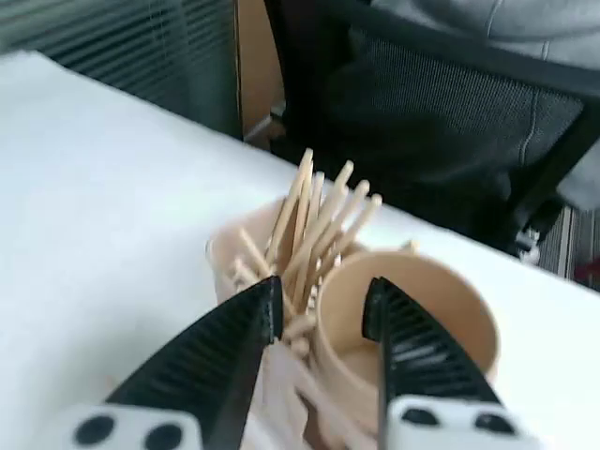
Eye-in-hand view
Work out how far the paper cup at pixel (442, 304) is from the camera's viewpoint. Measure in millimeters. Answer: Its depth is about 211 mm.
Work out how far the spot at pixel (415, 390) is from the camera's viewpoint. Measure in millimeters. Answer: Its depth is about 84 mm.
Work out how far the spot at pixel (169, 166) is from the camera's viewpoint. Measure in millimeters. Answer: Its depth is about 487 mm.
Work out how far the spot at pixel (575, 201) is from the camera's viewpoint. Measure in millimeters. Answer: Its depth is about 513 mm.
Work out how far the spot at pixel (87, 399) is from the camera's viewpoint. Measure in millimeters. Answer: Its depth is about 316 mm.
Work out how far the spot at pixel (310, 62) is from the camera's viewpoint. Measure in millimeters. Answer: Its depth is about 563 mm.
